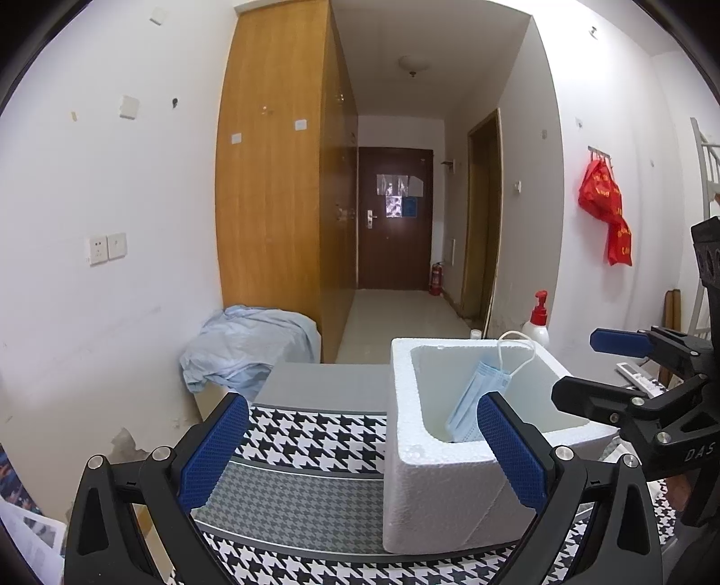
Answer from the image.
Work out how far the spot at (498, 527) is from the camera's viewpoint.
roughly 16.6 centimetres

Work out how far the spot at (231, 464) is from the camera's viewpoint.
roughly 29.6 centimetres

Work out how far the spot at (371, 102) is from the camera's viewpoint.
roughly 276.7 centimetres

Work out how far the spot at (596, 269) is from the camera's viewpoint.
roughly 116.3 centimetres

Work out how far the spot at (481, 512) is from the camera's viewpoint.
roughly 15.3 centimetres

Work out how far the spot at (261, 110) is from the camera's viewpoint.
roughly 109.6 centimetres

